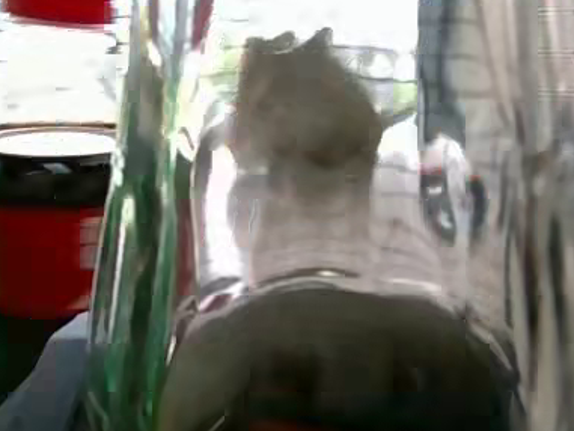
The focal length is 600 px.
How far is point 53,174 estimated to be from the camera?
14.9 centimetres

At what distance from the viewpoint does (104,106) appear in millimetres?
174

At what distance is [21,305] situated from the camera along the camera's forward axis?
151 mm

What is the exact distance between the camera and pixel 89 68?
6.62 inches

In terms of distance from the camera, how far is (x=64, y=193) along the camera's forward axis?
0.150 meters

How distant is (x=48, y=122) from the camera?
0.161 meters

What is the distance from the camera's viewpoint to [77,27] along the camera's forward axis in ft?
0.521
